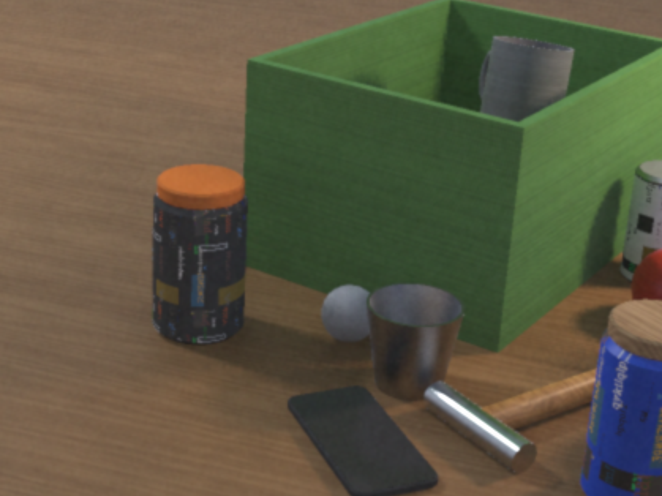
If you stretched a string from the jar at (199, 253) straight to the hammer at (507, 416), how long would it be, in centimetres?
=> 30.2 centimetres
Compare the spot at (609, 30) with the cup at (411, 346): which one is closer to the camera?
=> the cup at (411, 346)
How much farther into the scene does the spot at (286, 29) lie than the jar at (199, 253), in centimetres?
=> 111.4 centimetres
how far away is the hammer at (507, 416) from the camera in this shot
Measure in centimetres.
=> 105.2 centimetres
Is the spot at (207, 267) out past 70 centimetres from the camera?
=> yes
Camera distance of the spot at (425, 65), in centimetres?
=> 154.0 centimetres
